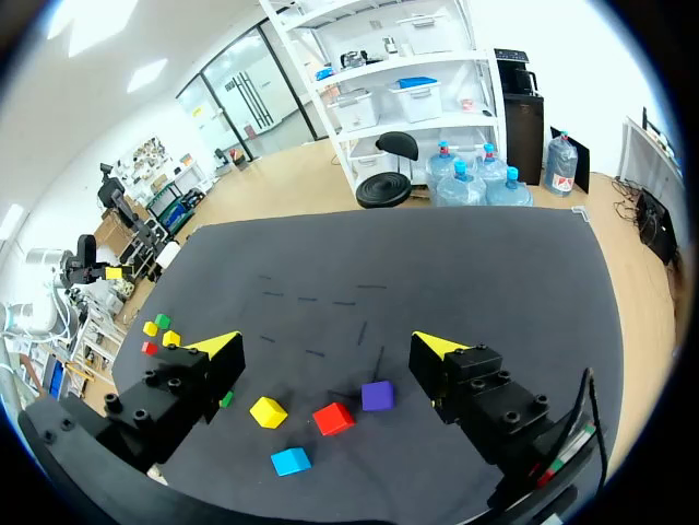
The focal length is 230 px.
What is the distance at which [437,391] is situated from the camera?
0.244 ft

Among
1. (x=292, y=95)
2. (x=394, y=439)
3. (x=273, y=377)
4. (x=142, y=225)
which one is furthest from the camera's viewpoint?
(x=292, y=95)

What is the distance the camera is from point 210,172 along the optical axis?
396.7 centimetres

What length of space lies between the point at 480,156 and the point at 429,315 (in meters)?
1.173

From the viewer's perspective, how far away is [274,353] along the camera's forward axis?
31.8 cm

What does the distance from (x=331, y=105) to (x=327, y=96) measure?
1946mm

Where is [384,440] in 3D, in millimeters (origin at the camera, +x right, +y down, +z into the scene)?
(55, 203, 188)

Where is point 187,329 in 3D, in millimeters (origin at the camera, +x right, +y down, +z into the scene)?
(-333, 170, 428)

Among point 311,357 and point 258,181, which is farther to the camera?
point 258,181

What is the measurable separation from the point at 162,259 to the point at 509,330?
9.054ft

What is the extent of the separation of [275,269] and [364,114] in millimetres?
1247

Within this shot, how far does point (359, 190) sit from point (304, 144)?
2662 mm

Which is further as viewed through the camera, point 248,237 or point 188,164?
point 188,164

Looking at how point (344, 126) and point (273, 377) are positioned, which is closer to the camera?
point (273, 377)

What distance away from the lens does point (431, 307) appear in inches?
10.99

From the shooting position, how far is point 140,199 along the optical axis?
9.404ft

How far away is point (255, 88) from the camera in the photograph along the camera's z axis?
272.9 centimetres

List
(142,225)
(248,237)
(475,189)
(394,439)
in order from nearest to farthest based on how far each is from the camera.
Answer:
(394,439)
(248,237)
(475,189)
(142,225)

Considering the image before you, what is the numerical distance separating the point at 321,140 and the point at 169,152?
2.917m

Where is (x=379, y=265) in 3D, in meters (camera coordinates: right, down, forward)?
(0.071, 0.016, 0.360)

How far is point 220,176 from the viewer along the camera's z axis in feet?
13.104

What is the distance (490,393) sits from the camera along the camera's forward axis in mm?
51

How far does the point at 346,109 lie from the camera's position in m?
1.244
